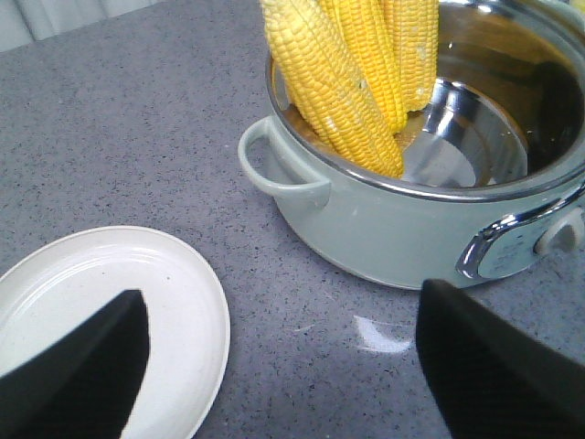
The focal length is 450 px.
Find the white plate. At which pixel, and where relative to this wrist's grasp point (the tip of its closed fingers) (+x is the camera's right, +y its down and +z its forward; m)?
[91,274], offset (-0.156, 0.031, 0.253)

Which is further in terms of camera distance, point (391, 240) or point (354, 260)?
point (354, 260)

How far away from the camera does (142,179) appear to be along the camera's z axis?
0.446 meters

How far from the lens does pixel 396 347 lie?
0.342 m

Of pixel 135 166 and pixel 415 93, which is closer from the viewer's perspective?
pixel 415 93

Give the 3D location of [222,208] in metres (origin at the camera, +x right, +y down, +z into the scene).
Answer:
(-0.055, 0.008, 0.423)

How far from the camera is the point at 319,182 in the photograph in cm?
28.2

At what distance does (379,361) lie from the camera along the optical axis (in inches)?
13.26

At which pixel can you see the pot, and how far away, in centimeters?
(384, 228), 28.8 centimeters

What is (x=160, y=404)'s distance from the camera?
0.316 m

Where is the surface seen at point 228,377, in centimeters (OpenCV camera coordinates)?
(-3.9, 12.9, 33.3)

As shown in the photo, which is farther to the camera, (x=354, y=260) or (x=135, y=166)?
(x=135, y=166)

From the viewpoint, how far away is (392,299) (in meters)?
0.364

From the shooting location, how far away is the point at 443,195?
25.8cm

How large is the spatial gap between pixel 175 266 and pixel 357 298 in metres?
0.151

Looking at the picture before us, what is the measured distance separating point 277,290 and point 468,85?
25.3 cm

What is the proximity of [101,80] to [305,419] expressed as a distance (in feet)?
1.428

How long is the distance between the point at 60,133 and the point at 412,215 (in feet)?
1.276

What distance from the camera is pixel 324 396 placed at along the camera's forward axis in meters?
0.324
